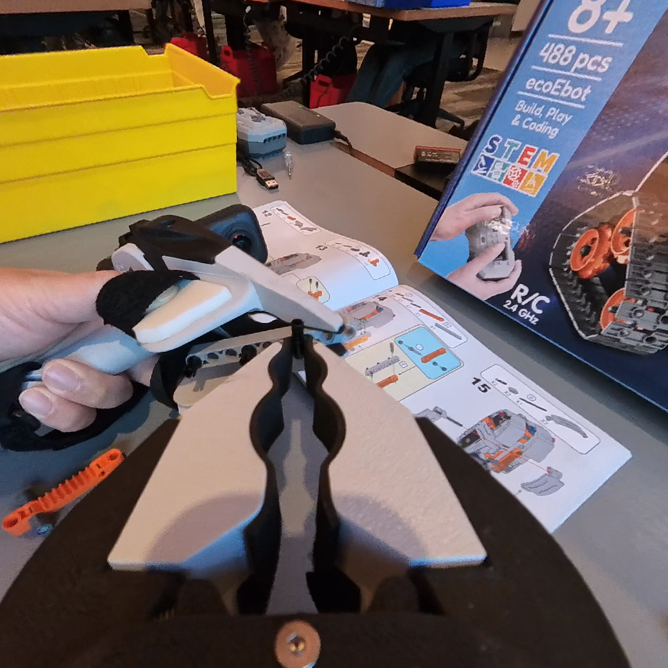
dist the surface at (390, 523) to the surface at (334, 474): 1.5 cm.
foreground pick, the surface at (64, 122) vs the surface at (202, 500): The surface at (202, 500).
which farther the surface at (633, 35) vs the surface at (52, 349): The surface at (633, 35).
